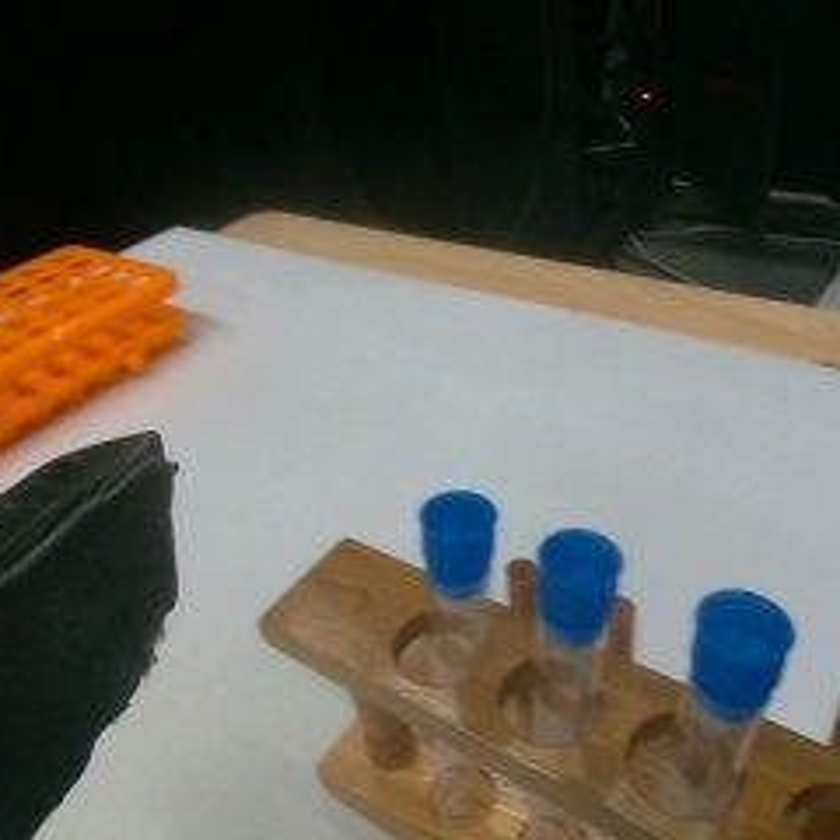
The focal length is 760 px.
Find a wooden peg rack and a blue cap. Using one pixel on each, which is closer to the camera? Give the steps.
Wooden peg rack: at (337, 621), depth ≈ 18.7 cm
Blue cap: at (582, 565), depth ≈ 14.6 cm
Depths: 14.6 < 18.7
Answer: blue cap
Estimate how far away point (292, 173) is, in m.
1.671
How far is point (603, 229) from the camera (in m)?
1.858
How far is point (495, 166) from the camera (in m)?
1.602
